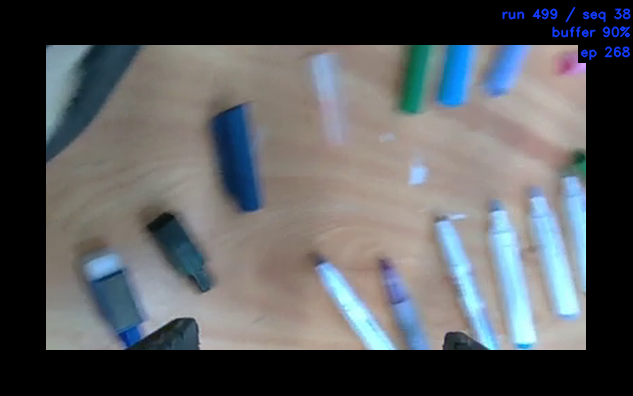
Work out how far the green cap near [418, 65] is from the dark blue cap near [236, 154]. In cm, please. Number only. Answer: 10.1
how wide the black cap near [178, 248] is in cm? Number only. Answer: 1.2
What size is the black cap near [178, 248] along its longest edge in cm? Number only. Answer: 3.4
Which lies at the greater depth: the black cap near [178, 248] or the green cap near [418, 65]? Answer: green cap
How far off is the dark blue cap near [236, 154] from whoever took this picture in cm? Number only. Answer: 21.0
